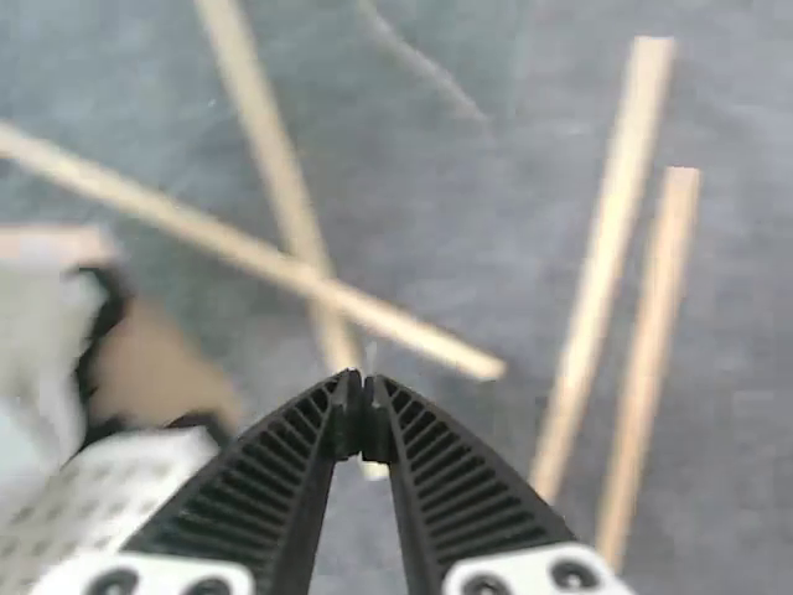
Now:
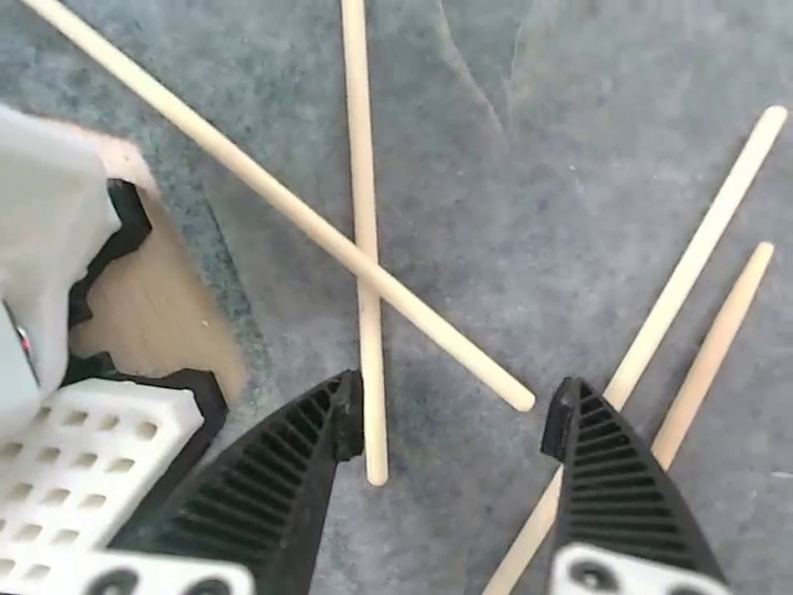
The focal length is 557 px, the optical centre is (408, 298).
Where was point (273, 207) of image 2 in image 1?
[228, 253]
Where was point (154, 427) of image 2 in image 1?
[169, 465]
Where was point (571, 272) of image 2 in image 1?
[505, 244]
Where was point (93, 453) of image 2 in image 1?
[120, 501]
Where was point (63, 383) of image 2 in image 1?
[82, 447]
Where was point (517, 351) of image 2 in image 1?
[473, 328]
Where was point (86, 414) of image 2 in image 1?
[108, 470]
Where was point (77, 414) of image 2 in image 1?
[101, 472]
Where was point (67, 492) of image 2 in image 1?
[107, 540]
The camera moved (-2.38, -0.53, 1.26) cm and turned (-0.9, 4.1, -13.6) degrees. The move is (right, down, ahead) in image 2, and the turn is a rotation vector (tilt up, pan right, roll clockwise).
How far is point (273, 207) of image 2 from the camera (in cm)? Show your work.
In image 1: (228, 253)
Lens distortion: small
Corrected for the turn = (228, 253) rotated by (0.9, -4.1, 13.6) degrees = (200, 196)
Shift in x = 200 − 273 = -73 px
Pixels from centre = 200 − 408 = -208 px
Depth = (focal length × move right − pixels from centre × move ahead) / shift = (557 × (-2.38) − (-208) × 1.26) / (-73) = (-1325.66 − (-262.08)) / (-73) = -1063.58 / (-73) = 14.6 cm
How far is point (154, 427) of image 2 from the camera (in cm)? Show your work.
In image 1: (169, 465)
Lens distortion: small
Corrected for the turn = (169, 465) rotated by (0.9, -4.1, 13.6) degrees = (88, 394)
Shift in x = 88 − 154 = -66 px
Pixels from centre = 88 − 408 = -320 px
Depth = (focal length × move right − pixels from centre × move ahead) / shift = (557 × (-2.38) − (-320) × 1.26) / (-66) = (-1325.66 − (-403.2)) / (-66) = -922.46 / (-66) = 14.0 cm
